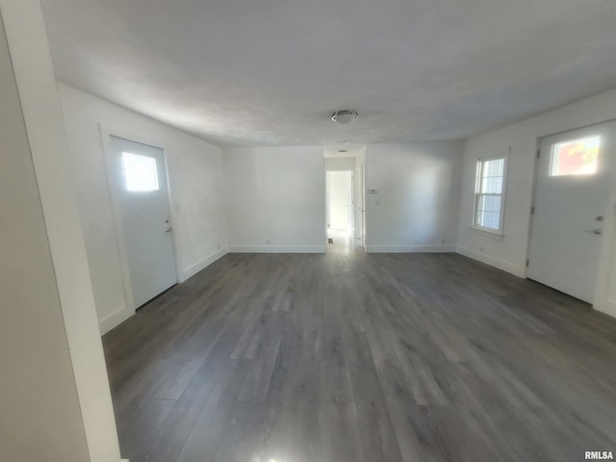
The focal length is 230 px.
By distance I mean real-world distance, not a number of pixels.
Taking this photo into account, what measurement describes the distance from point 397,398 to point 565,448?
88 centimetres

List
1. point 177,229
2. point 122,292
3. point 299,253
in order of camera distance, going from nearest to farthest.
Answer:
point 122,292 → point 177,229 → point 299,253

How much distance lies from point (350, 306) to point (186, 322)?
6.41 feet

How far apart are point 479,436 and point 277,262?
391 centimetres

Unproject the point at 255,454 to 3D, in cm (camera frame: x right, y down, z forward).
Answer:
(-29, 125, 130)

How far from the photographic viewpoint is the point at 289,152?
5.23 m

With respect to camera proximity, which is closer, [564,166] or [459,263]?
[564,166]

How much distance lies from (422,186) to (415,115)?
238cm

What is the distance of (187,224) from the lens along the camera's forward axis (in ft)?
13.0

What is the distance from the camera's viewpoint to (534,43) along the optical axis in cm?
163

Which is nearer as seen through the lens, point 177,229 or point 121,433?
point 121,433

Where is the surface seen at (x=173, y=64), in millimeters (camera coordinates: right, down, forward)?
(-1037, -1283, 1788)

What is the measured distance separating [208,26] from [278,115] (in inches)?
63.1

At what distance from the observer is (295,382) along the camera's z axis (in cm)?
178

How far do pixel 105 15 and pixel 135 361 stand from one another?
8.19 ft

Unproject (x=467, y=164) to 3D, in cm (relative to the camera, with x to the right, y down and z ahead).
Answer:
(334, -140, 485)

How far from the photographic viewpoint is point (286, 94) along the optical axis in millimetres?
2359

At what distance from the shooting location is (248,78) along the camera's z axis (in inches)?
79.5

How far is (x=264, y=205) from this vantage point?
5.45 meters

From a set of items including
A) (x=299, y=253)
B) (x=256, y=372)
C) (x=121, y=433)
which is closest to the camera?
(x=121, y=433)

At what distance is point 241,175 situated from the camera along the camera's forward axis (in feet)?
17.6

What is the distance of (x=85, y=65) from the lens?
179cm

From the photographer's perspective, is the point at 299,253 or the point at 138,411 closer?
the point at 138,411
